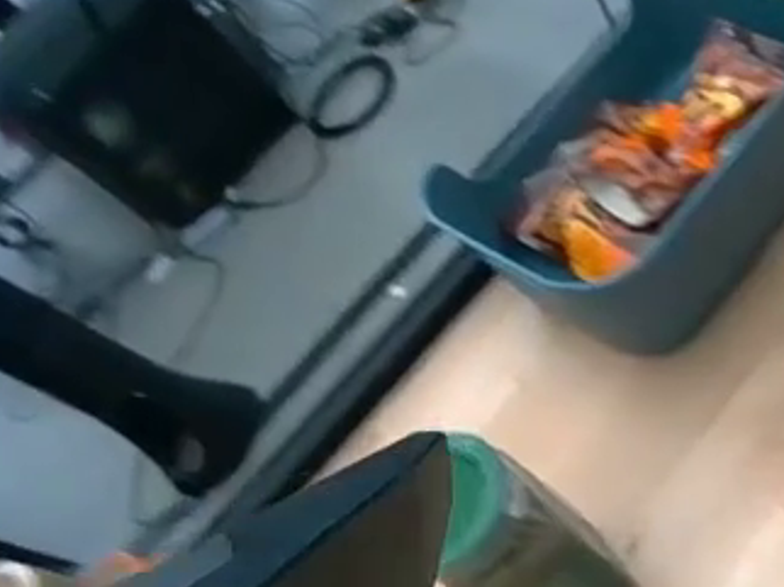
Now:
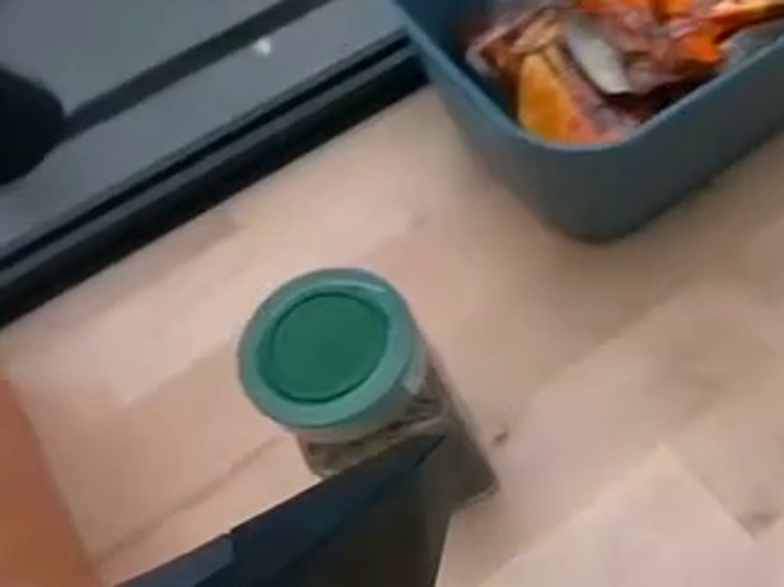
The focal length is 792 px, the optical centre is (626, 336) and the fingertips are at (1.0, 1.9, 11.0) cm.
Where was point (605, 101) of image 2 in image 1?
[637, 233]
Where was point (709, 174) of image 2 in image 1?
[748, 259]
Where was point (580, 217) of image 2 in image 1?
[642, 336]
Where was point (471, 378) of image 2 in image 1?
[591, 503]
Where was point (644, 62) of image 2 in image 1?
[652, 191]
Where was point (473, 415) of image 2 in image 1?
[601, 534]
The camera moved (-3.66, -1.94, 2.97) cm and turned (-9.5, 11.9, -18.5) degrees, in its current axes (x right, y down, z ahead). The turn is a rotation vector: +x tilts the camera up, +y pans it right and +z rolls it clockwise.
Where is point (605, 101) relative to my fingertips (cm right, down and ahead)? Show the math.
In image 1: (637, 233)
Lens distortion: small
Corrected for the turn = (637, 233) rotated by (9.5, -11.9, 18.5) degrees = (527, 77)
Shift in x = 527 - 605 = -78 px
Pixels from centre = 527 - 626 = -99 px
Depth = (focal length * move right - pixels from centre * move ahead) / shift = (792 * (-3.66) - (-99) * 2.97) / (-78) = (-2898.72 - (-294.03)) / (-78) = -2604.69 / (-78) = 33.4 cm
Right of the camera = (x - centre x) * depth / focal length = (605 - 626) * 33.4 / 792 = -0.9 cm
Down from the camera = (y - centre y) * depth / focal length = (101 - 336) * 33.4 / 792 = -9.9 cm
Offset = (right, down, depth) - fingertips = (-0.9, -9.9, 33.4) - (1.0, 1.9, 11.0) = (-1.9, -11.8, 22.4) cm
Would the fingertips close on that exact spot? no
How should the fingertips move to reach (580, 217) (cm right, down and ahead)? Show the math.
In image 1: (642, 336)
Lens distortion: small
Corrected for the turn = (642, 336) rotated by (9.5, -11.9, 18.5) degrees = (498, 182)
Shift in x = 498 - 580 = -82 px
Pixels from centre = 498 - 626 = -128 px
Depth = (focal length * move right - pixels from centre * move ahead) / shift = (792 * (-3.66) - (-128) * 2.97) / (-82) = (-2898.72 - (-380.16)) / (-82) = -2518.56 / (-82) = 30.7 cm
Right of the camera = (x - centre x) * depth / focal length = (580 - 626) * 30.7 / 792 = -1.8 cm
Down from the camera = (y - centre y) * depth / focal length = (217 - 336) * 30.7 / 792 = -4.6 cm
Offset = (right, down, depth) - fingertips = (-1.8, -4.6, 30.7) - (1.0, 1.9, 11.0) = (-2.8, -6.5, 19.7) cm
Would the fingertips close on that exact spot? no
